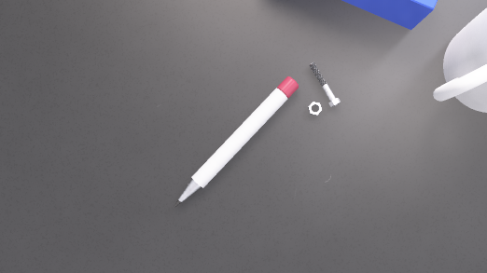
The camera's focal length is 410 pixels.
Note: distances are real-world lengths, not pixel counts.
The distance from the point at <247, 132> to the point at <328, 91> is 73 millimetres.
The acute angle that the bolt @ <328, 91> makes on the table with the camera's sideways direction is 60°.
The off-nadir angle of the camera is 5°.
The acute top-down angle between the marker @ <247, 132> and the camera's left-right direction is 47°.
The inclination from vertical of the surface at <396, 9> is 0°.
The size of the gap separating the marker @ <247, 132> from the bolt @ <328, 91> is 16 millimetres.
